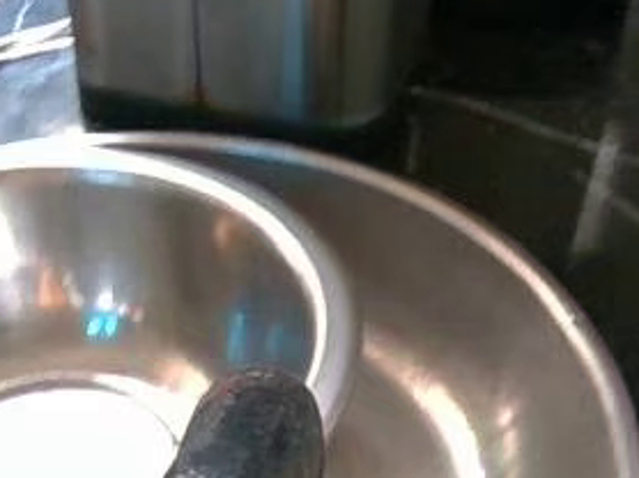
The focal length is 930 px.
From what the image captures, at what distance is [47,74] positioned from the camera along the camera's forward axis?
34.7 cm

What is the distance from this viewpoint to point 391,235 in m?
0.22

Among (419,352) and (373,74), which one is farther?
(373,74)

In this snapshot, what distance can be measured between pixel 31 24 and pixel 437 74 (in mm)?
161

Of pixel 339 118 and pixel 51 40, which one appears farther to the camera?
pixel 51 40

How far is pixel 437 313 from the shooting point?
206 mm

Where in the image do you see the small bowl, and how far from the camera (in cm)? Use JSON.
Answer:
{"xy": [5, 405], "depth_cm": 20.8}

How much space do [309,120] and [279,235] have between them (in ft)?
0.37

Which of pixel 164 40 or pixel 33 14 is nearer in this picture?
pixel 164 40

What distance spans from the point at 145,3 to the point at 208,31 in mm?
20

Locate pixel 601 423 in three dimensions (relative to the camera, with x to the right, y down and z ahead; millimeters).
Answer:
(52, 34, 164)

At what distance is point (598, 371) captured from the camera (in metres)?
0.17

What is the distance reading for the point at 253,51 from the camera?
292 millimetres

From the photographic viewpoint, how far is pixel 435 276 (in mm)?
210

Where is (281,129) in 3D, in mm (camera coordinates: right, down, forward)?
(-12, -34, 304)

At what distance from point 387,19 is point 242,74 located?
48mm

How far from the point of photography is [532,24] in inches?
15.98

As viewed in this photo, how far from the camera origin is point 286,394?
0.298 feet
